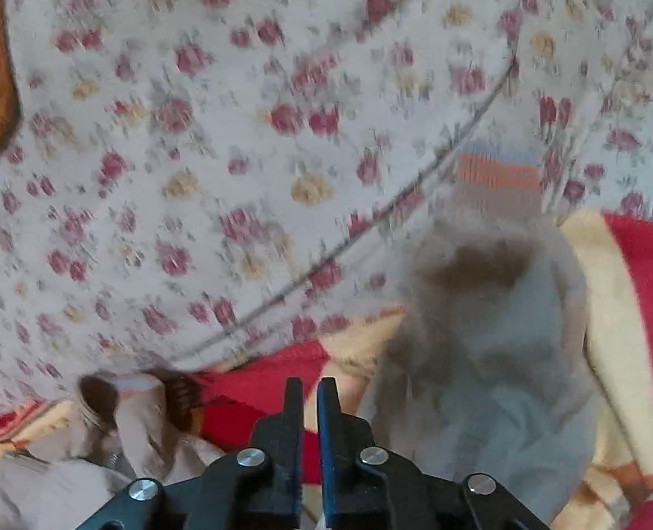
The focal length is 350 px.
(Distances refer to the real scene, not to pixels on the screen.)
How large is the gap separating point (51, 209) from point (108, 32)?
7.09 inches

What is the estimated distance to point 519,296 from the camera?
0.578 feet

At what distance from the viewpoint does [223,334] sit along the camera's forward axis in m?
0.273

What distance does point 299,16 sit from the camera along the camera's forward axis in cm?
21.7

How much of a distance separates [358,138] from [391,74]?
5.7cm

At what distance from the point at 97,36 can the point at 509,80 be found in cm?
33.0

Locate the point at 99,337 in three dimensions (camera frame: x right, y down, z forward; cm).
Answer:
(-22.1, 6.6, 28.1)

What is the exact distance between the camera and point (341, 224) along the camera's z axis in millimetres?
241

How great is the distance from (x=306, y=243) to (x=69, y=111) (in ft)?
0.820

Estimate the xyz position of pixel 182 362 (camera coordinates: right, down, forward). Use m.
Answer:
(-0.131, 0.087, 0.287)

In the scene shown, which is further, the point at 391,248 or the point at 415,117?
the point at 391,248

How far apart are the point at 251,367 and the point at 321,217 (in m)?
0.136

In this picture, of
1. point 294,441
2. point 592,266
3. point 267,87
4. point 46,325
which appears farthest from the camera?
point 46,325

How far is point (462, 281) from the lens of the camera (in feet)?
0.667

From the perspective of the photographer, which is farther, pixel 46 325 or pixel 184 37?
pixel 46 325

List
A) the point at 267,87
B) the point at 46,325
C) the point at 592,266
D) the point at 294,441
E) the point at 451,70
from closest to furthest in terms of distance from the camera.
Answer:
the point at 294,441 < the point at 592,266 < the point at 451,70 < the point at 267,87 < the point at 46,325

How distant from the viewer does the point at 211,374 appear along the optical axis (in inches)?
11.03

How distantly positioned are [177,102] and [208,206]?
94 millimetres

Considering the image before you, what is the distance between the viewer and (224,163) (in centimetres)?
24.3

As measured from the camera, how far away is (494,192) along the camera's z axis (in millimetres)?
228

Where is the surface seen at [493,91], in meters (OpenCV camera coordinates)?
(0.121, -0.128, 0.207)

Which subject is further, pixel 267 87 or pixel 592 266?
pixel 267 87

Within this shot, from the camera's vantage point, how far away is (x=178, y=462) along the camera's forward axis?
21.3 centimetres
